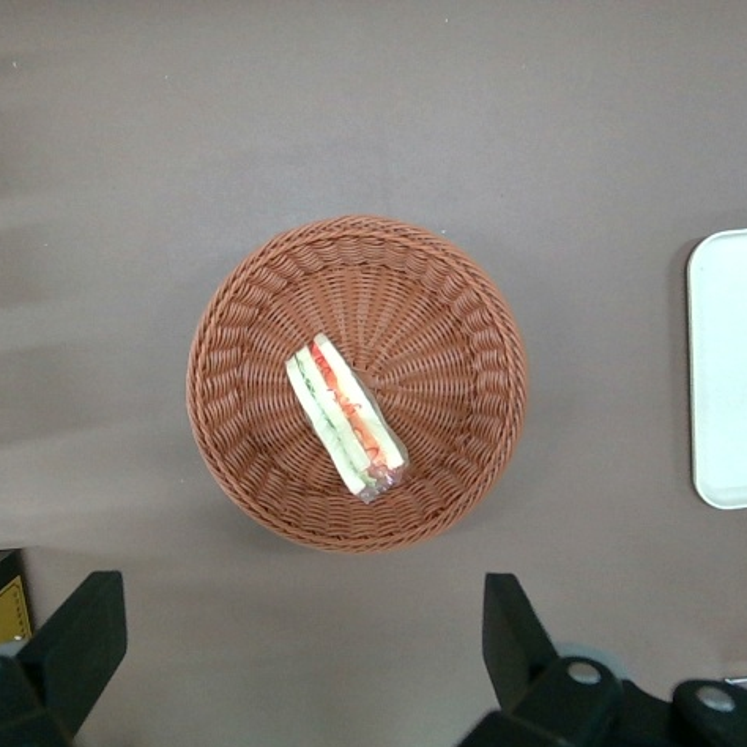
For the sandwich at (347,415), what's the left/right correction for the gripper?
right: 9mm
For the round reddish-brown wicker basket at (241,426), what's the left/right correction for the gripper?
A) left: 90mm
B) right: 90mm
A
Would the round reddish-brown wicker basket at (241,426) remain out ahead of the end effector after it moves 900mm forward?
A) No
B) Yes
A
How much more must the gripper move forward for its fingers to be level with the sandwich at (347,415)?
A) 574mm
B) 331mm
B
